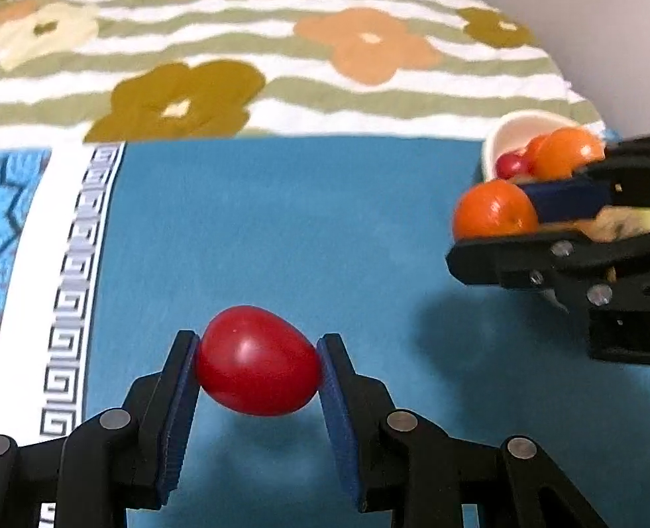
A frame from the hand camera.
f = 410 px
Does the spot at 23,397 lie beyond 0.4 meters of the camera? no
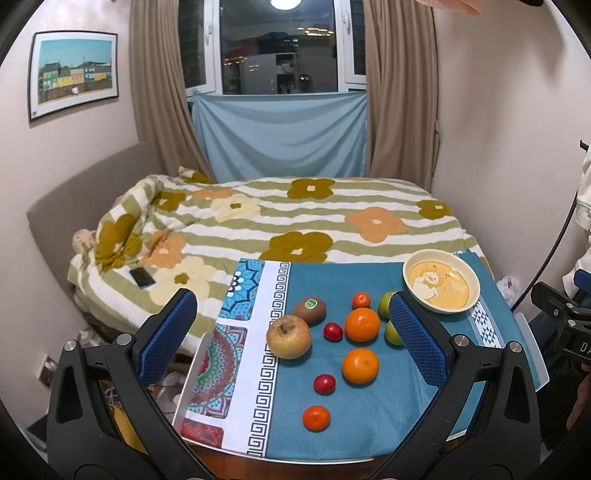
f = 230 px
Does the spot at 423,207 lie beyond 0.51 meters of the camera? yes
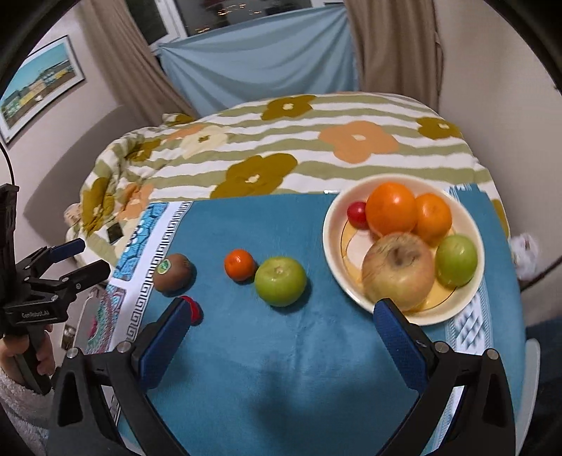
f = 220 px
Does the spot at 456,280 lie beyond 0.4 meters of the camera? no
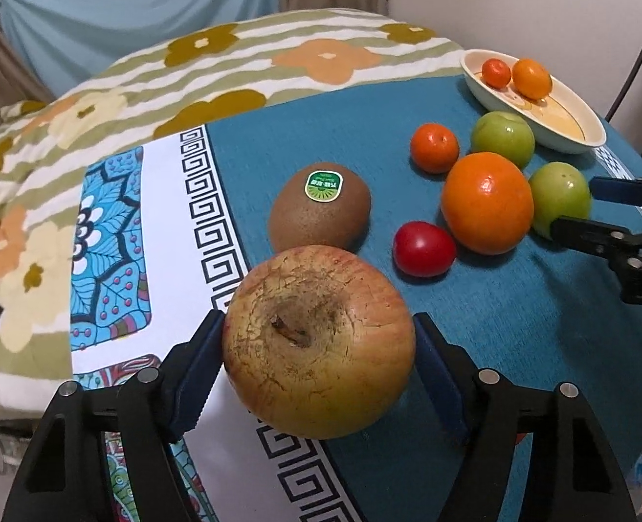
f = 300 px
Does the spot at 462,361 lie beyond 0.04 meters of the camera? yes
